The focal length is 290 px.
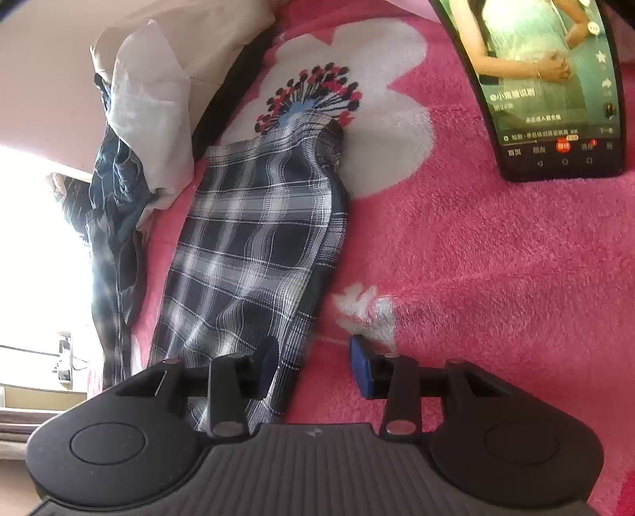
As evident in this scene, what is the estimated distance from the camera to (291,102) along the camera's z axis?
234mm

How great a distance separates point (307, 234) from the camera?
17.5 centimetres

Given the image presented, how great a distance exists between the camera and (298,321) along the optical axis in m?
0.161

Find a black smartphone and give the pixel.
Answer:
(556, 91)

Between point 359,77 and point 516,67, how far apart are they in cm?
13.4

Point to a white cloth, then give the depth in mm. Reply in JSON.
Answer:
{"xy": [151, 111], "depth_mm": 238}

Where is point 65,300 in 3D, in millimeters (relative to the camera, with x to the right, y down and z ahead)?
(-2058, 238, 1779)

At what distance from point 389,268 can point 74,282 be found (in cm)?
265.4

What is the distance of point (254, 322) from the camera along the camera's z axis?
0.188m

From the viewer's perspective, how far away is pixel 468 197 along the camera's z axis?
12.2cm

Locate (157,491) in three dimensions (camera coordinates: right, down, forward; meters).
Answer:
(-0.028, 0.040, 0.036)

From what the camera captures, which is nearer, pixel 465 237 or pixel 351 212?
pixel 465 237

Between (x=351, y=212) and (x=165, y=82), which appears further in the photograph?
(x=165, y=82)

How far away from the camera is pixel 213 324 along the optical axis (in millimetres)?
225

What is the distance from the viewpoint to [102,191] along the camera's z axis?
39.0cm

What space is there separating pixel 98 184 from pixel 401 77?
498 mm

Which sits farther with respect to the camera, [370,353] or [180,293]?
[180,293]

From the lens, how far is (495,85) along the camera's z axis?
8.3cm

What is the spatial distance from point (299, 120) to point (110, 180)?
1.207ft
